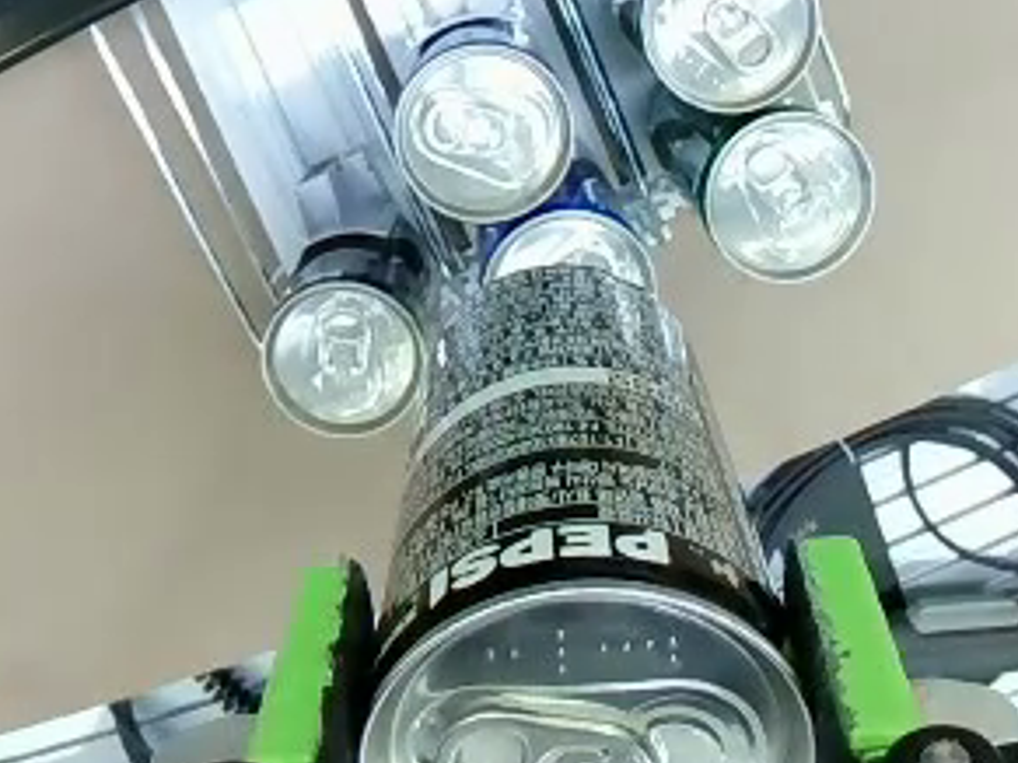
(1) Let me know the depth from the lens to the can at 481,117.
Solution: About 35.8 cm.
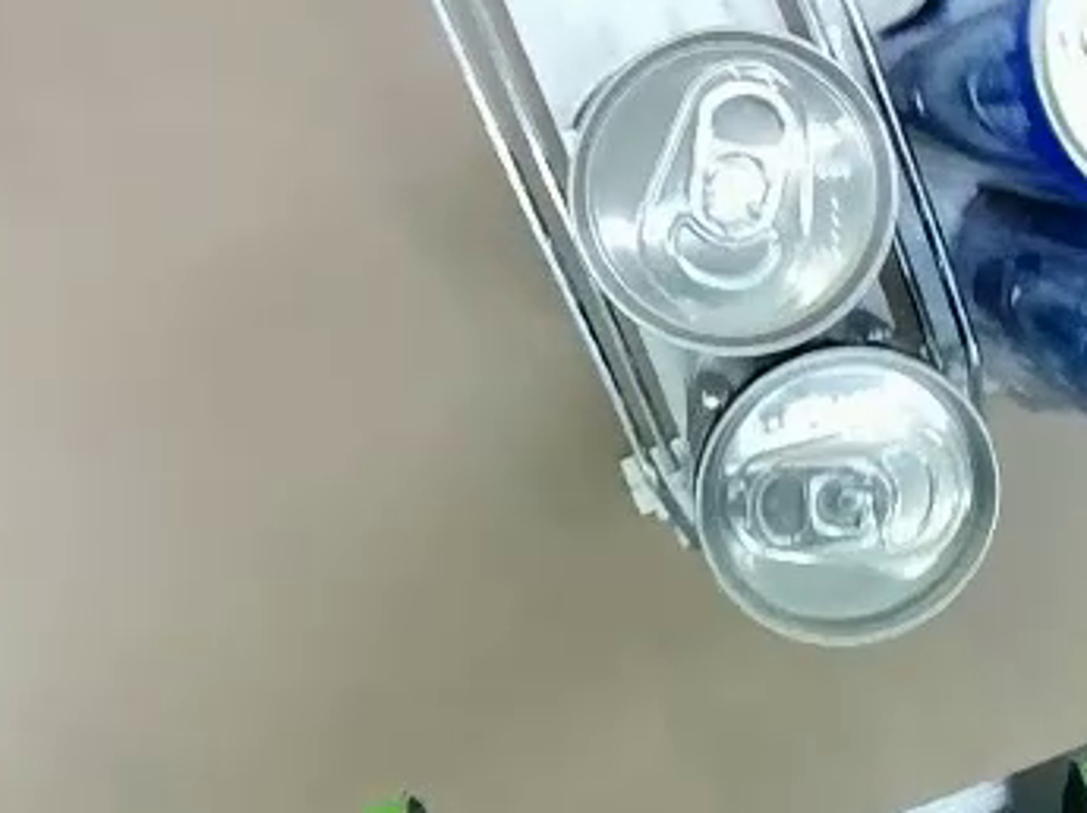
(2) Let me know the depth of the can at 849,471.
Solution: About 18.8 cm.
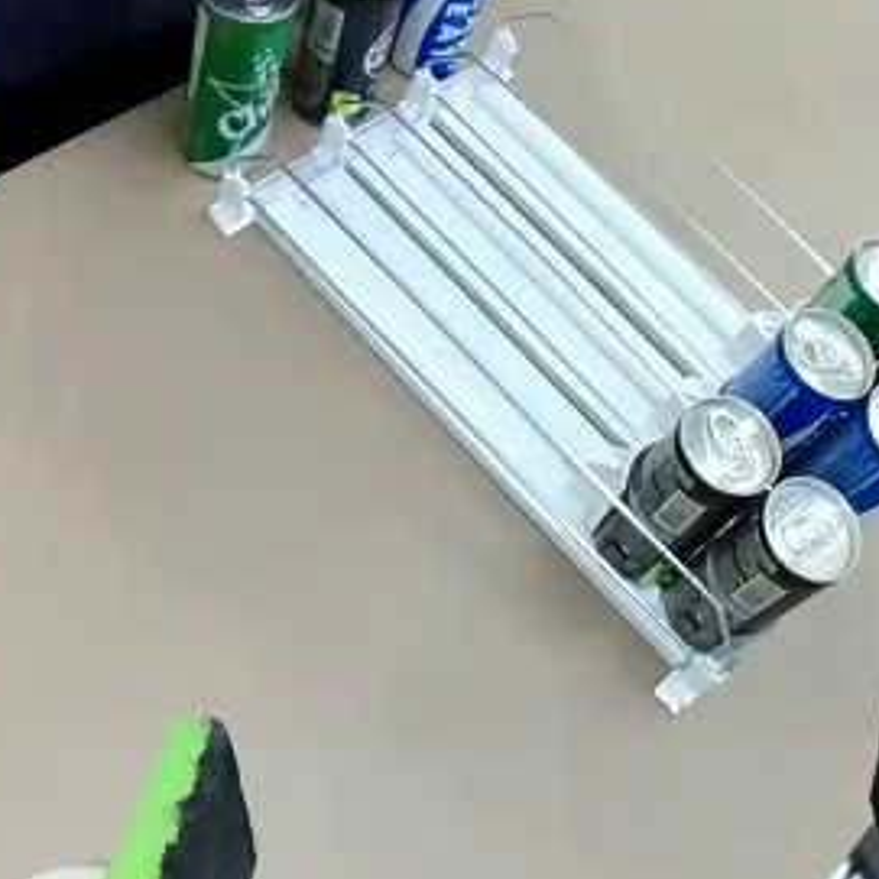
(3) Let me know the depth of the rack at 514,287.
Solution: About 69.3 cm.
